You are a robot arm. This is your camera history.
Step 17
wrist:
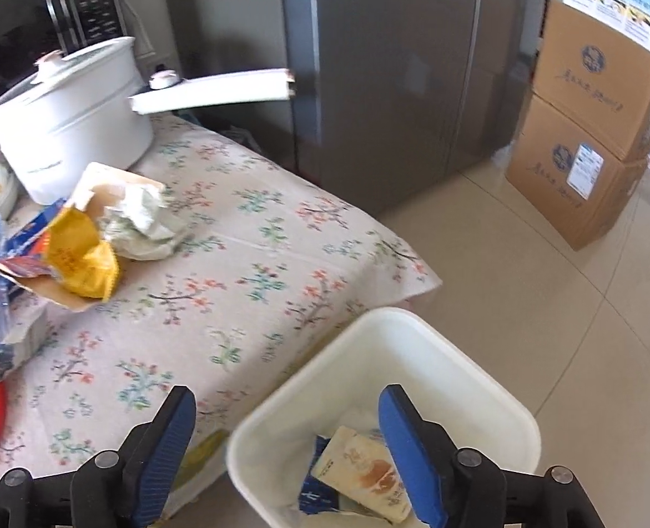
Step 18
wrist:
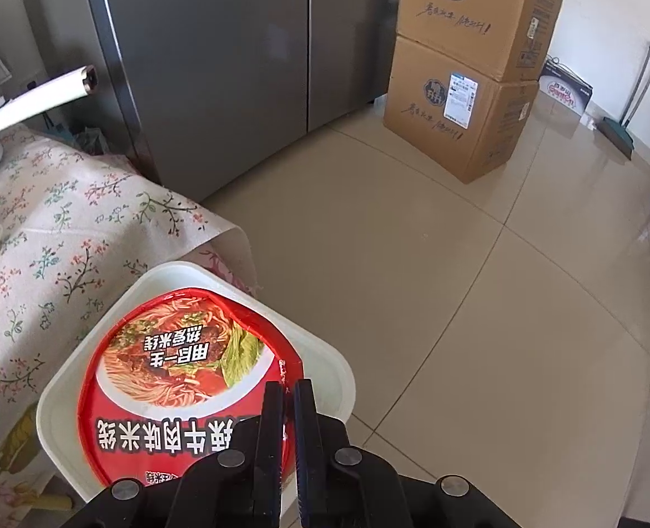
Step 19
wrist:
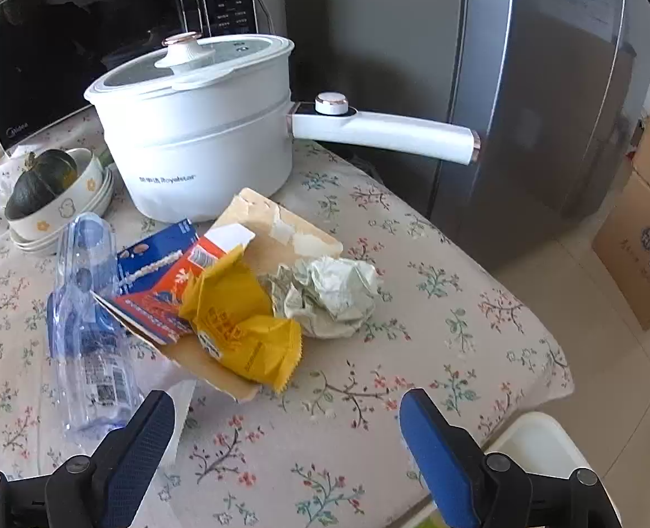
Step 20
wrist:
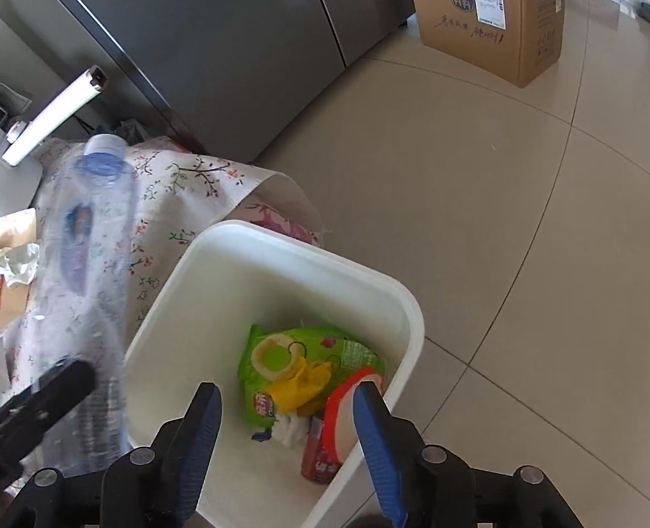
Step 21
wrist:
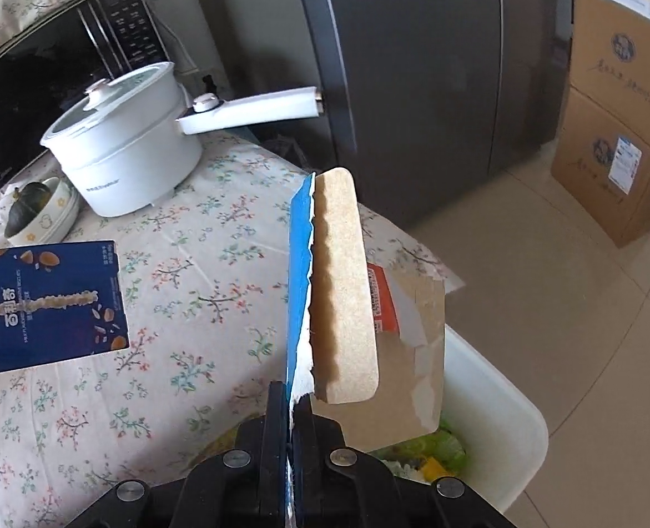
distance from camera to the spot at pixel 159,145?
about 41.9 cm
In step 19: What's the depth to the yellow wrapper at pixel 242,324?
about 24.5 cm
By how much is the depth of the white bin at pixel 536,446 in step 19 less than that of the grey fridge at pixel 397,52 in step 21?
16.7 cm
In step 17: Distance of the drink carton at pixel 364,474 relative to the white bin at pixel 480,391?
about 19.0 cm
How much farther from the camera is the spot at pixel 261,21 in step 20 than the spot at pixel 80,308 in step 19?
30.3 cm
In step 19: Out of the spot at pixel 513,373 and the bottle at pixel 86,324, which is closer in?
the bottle at pixel 86,324
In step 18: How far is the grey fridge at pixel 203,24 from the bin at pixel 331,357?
about 52.4 cm
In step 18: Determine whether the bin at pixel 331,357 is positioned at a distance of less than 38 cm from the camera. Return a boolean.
true
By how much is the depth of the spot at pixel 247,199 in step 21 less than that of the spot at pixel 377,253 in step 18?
23.4 cm
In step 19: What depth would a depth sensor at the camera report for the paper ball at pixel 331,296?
about 24.3 cm
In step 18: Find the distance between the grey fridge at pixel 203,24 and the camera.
about 42.4 cm
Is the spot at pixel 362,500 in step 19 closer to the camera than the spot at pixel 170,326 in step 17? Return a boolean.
true
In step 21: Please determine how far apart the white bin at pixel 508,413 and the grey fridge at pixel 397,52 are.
about 50.4 cm
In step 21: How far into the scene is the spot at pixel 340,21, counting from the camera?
about 37.3 cm
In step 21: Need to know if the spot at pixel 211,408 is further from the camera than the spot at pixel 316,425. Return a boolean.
true
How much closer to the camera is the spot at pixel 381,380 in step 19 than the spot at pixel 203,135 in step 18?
31.1 cm
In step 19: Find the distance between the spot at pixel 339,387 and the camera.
about 24.8 cm
